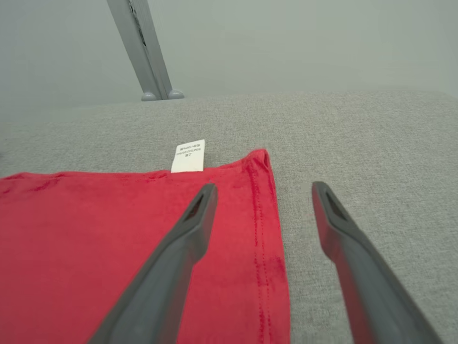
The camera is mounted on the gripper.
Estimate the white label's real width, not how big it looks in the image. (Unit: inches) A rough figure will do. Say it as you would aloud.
one inch
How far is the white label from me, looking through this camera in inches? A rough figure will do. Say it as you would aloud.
eight inches
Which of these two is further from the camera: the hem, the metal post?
the metal post
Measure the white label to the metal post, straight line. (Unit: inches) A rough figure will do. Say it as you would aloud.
eighteen inches
